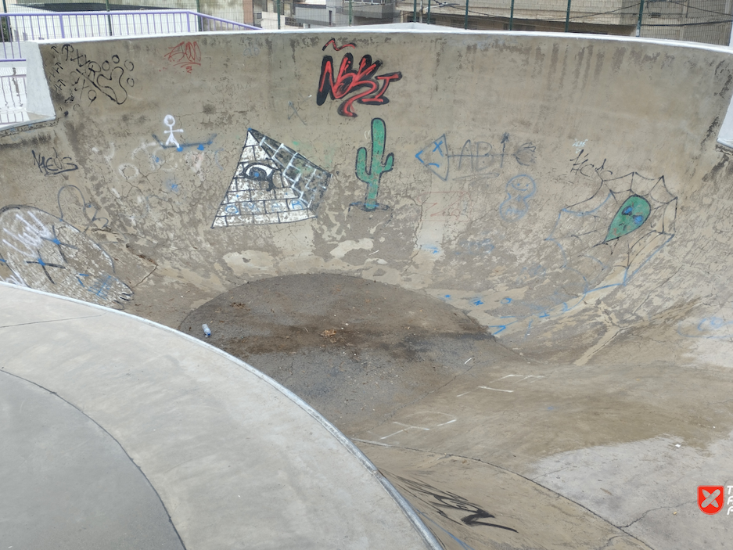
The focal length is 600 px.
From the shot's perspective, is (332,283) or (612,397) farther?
(332,283)

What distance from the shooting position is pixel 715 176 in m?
7.64

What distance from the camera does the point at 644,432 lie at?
5093 mm

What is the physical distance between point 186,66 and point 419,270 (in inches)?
206

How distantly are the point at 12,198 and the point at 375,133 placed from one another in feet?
19.2

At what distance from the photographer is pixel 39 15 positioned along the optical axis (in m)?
14.1

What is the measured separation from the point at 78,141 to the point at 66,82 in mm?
912

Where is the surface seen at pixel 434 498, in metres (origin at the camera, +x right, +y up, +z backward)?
(0.43, -1.44, -3.86)

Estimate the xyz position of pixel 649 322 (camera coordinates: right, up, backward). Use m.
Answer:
(3.28, -0.56, -7.15)

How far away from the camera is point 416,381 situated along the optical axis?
713cm

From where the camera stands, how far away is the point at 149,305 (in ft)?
26.8

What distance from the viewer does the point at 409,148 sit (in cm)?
1050

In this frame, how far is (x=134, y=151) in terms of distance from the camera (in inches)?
382

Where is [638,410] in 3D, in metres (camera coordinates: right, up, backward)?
(2.41, -1.20, -5.46)

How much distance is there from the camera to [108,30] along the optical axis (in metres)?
16.0

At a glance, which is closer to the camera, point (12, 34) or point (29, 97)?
point (29, 97)

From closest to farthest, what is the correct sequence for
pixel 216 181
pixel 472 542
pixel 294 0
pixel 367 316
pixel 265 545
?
pixel 265 545
pixel 472 542
pixel 367 316
pixel 216 181
pixel 294 0

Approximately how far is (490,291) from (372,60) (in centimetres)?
456

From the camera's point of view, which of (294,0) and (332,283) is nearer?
(332,283)

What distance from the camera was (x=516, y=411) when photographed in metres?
5.88

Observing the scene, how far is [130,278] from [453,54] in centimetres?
644

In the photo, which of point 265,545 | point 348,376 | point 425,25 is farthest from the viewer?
point 425,25

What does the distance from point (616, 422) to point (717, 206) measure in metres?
3.63
